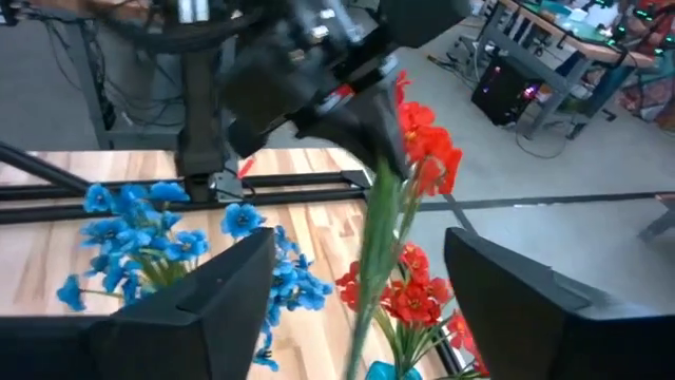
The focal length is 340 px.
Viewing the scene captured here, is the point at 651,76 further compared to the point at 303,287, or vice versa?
the point at 651,76

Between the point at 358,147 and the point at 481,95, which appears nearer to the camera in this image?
the point at 358,147

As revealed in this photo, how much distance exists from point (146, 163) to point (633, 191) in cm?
354.8

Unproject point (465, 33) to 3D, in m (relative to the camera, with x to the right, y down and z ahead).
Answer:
(1.691, -2.006, 4.461)

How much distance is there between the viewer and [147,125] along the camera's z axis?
175.3cm

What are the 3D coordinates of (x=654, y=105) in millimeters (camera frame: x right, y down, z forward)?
(3594, -921, 3839)

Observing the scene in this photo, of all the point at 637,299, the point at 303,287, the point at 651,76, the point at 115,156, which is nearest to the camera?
the point at 303,287

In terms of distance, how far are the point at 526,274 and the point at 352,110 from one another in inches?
6.28

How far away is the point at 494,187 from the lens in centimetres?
244.2

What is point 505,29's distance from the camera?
3293 mm

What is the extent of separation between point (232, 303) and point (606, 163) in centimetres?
390.2

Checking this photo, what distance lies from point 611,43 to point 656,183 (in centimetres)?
131.4

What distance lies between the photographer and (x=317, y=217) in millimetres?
745

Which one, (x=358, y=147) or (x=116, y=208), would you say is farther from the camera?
(x=116, y=208)

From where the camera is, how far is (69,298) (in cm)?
31.5

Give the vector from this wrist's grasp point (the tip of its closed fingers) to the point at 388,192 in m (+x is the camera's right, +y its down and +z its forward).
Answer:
(0.024, -0.015, 0.119)

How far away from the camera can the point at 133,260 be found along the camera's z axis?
31.3 centimetres

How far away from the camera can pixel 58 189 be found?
2.042ft

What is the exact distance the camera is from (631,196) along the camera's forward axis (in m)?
2.769

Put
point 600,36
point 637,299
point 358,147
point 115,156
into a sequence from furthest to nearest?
point 600,36
point 637,299
point 115,156
point 358,147

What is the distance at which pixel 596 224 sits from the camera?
2392mm

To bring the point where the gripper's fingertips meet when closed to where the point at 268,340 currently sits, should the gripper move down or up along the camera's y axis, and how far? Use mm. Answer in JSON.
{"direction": "down", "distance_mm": 119}

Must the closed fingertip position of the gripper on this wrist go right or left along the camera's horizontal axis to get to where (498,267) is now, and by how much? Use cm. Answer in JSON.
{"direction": "right", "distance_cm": 2.7}

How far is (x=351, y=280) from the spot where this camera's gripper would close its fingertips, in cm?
25.7

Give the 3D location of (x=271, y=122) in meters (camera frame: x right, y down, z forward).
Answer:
(-0.035, -0.035, 0.187)

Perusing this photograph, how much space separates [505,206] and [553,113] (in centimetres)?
129.9

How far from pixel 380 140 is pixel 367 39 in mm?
62
